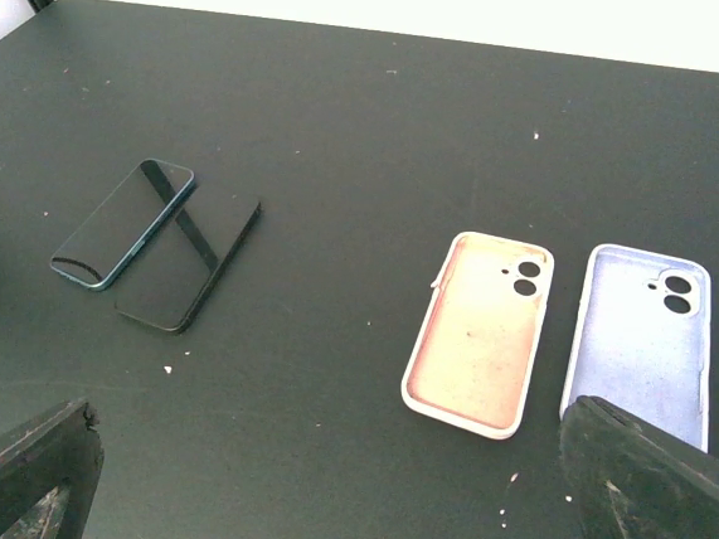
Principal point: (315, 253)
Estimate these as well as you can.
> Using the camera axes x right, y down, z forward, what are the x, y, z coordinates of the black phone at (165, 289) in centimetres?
(-12.4, 2.9, 40.6)
